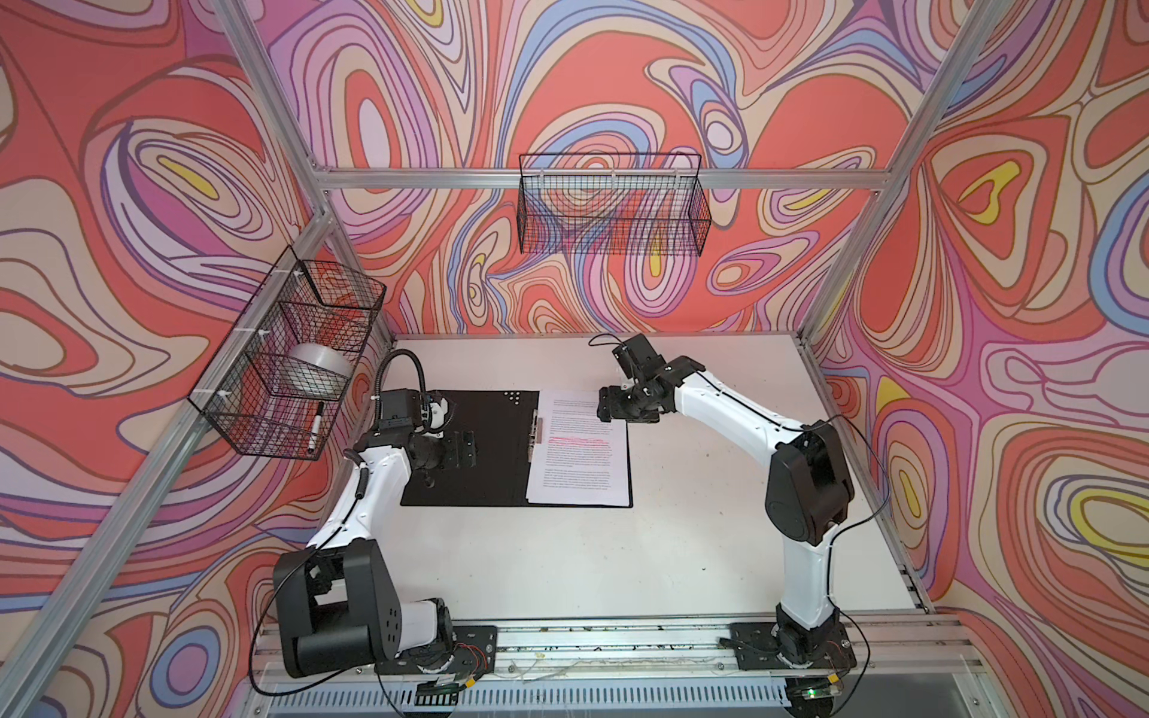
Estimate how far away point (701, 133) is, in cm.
89.4
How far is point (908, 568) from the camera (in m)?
0.884
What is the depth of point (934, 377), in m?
0.828
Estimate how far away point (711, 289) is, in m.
1.186
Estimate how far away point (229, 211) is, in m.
0.712
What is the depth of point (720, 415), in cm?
60.1
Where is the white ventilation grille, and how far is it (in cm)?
(757, 697), 71.0 cm
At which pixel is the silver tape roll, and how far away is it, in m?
(321, 370), 0.713 m
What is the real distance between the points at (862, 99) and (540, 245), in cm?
70.8
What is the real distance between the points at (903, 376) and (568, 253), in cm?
78.5
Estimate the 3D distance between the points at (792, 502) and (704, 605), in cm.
38.8
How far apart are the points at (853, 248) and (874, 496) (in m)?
0.580
